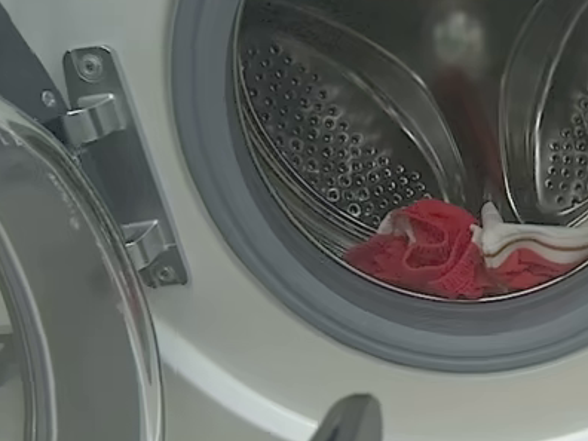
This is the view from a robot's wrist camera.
Q1. So how far away from us is the spot at pixel column 103, row 113 in this picture (mm)? Leave out the unit.
A1. 408

Q2. At what distance from the camera does the spot at pixel column 147, row 227 appear (mm)? Leave out the unit.
A2. 433

Q3. Estimate depth: the spot at pixel column 581, row 363. I need it in mm. Leave out the unit.
A3. 427

Q4. How far is the spot at pixel column 219, row 147 from where the picture was taken (mm)? Leave out the unit.
A4. 415

